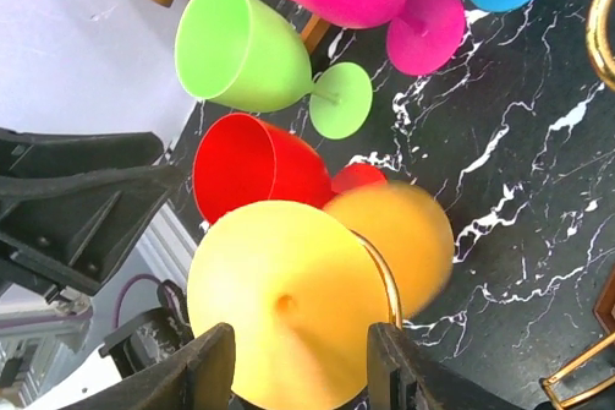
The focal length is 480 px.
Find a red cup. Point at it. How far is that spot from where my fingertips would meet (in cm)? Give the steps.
Where the fingertips would meet: pixel (301, 331), depth ≈ 14.9 cm
Red cup: pixel (248, 162), depth ≈ 38.3 cm
Ahead = object depth - fingertip depth = 38.3 - 14.9 = 23.4 cm
Right of the fingertips ≈ -5.5 cm
Down from the fingertips ≈ -10.9 cm
Distance = √(ahead² + right² + down²) = √(23.4² + (-5.5)² + (-10.9)²) = 26.4 cm
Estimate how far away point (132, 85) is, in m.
0.594
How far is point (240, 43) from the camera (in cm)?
39.8
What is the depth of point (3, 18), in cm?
46.5
